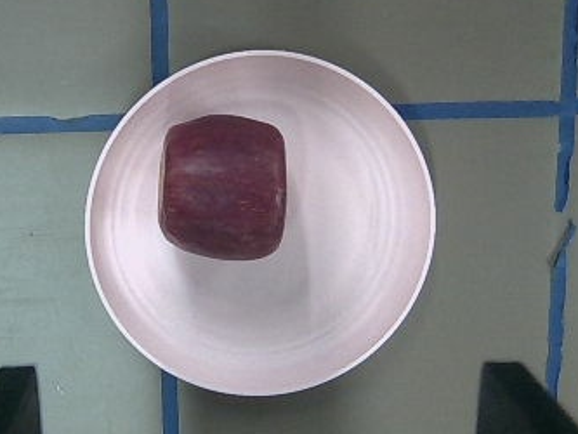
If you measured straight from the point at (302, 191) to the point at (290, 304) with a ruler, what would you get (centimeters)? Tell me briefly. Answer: Straight line: 6.8cm.
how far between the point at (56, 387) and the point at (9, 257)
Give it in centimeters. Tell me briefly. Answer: Just about 8.5cm.
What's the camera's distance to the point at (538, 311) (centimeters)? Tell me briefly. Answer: Somewhere near 52.0cm.
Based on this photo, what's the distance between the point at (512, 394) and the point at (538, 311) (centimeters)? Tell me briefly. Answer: Estimated: 40.0cm.
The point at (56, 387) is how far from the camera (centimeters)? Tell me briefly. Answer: About 48.2cm from the camera.
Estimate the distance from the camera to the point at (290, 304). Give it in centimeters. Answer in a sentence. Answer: I'd estimate 48.9cm.
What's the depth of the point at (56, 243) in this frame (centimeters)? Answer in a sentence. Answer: I'd estimate 46.5cm.
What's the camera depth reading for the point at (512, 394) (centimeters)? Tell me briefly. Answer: 13.7cm, roughly.
